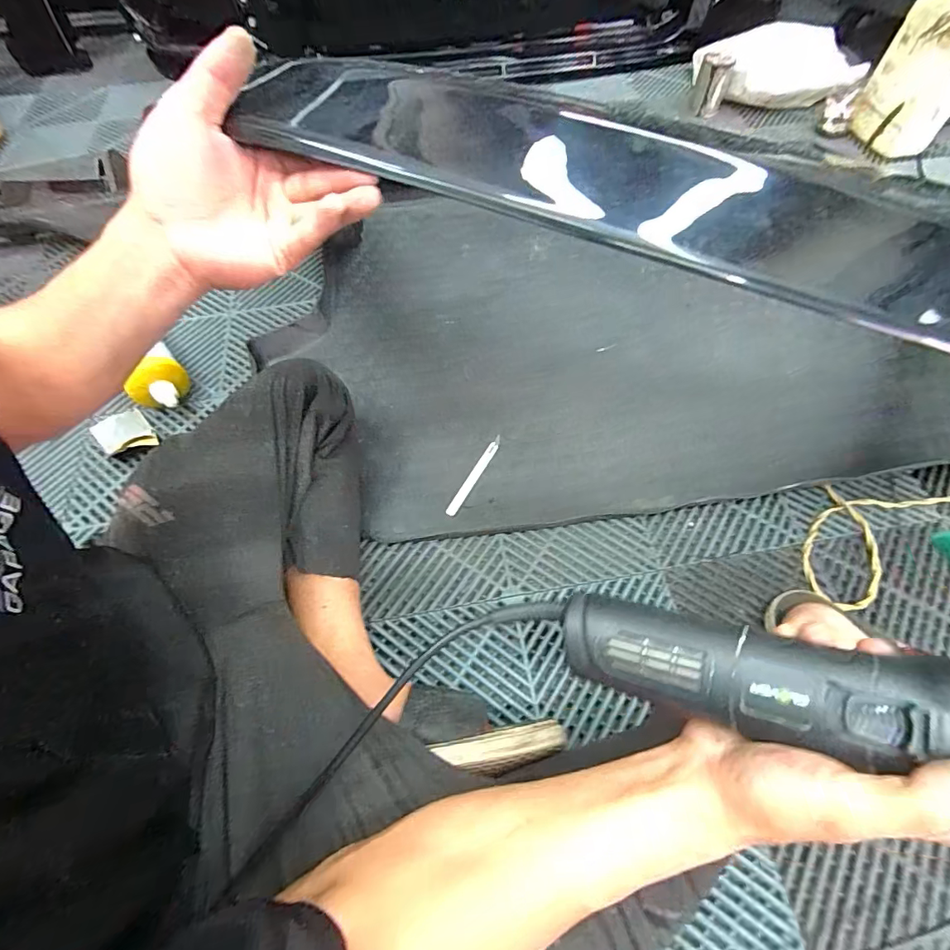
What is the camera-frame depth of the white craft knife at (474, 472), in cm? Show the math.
Edge pixels: (500, 437), (447, 516)
True size across the view ≈ 13.5 cm
Apparent size = √((500 - 447)² + (516 - 437)²) = 95 px
Focal length ≈ 470 px
Depth = focal length × true size / apparent size = 470 × 13.5 / 95 = 66.8 cm
